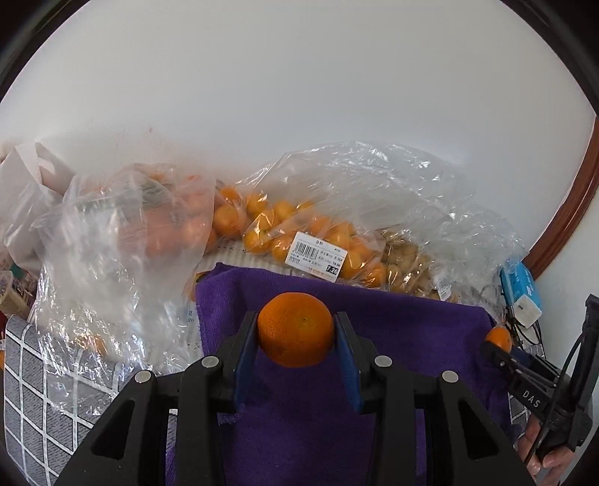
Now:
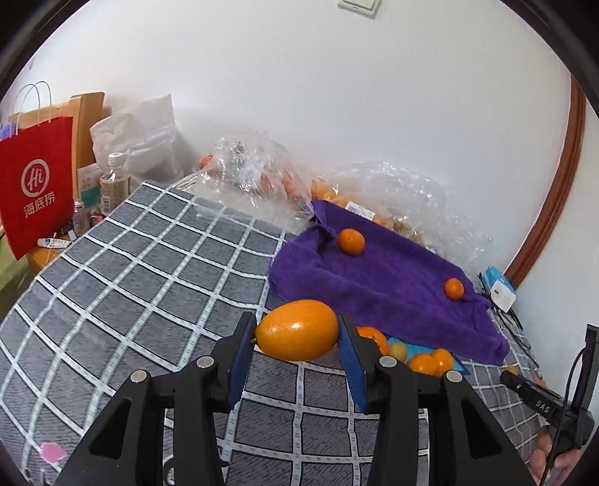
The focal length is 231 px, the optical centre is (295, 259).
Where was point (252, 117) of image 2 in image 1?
[126, 115]
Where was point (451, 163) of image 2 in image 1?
[469, 126]
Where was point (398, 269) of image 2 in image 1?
hidden
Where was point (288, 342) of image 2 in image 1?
moved
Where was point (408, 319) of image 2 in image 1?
out of view
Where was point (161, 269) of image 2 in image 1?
out of view
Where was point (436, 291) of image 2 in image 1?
hidden
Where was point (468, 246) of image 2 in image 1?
[490, 253]
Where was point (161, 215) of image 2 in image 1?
[34, 389]
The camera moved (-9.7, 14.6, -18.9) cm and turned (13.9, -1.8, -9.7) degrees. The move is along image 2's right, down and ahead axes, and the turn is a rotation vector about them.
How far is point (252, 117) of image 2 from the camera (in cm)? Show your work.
Same point in image 1: (126, 115)
Lens distortion: too large to triangulate
Estimated depth ≈ 44.9 cm
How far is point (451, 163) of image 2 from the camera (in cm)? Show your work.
Same point in image 1: (469, 126)
Lens distortion: too large to triangulate
Estimated depth ≈ 43.6 cm
